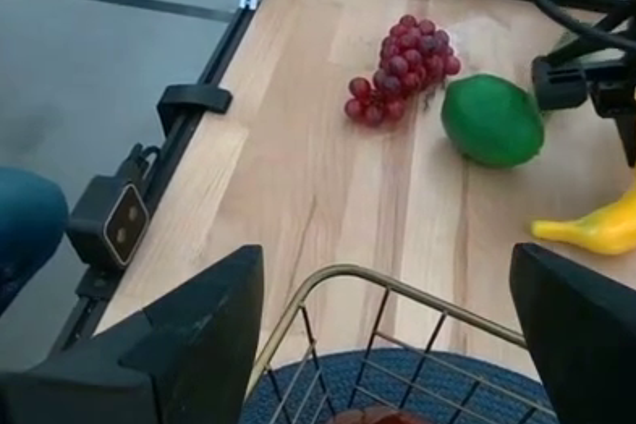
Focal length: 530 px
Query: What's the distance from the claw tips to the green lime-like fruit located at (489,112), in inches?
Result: about 12.6 in
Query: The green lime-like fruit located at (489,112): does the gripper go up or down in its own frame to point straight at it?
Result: down
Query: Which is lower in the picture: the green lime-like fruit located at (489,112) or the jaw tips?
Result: the jaw tips
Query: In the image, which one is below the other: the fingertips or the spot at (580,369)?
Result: the spot at (580,369)
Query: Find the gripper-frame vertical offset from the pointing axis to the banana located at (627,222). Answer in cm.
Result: down: 10.8 cm
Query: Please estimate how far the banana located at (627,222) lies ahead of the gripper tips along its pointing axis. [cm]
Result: about 24.3 cm
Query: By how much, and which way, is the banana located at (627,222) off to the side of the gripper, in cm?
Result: right: 19.8 cm
